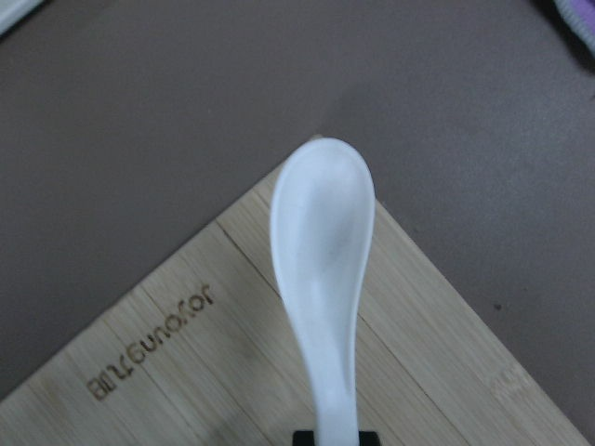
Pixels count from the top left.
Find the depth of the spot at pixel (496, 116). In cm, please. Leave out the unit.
22.0

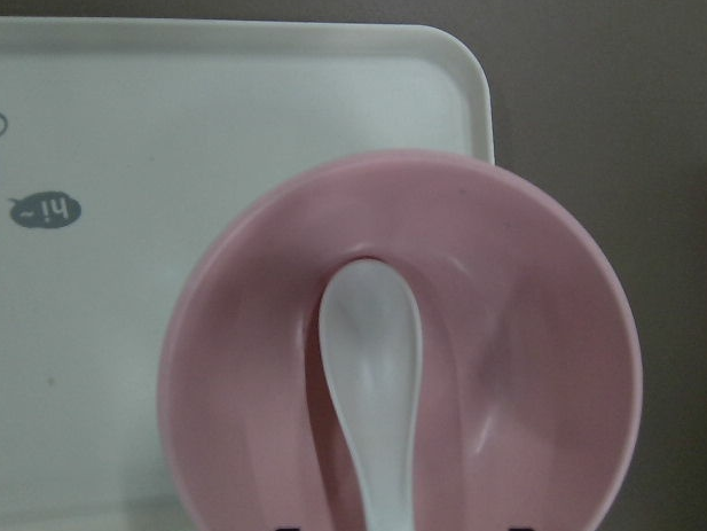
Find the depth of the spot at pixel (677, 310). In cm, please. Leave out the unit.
28.1

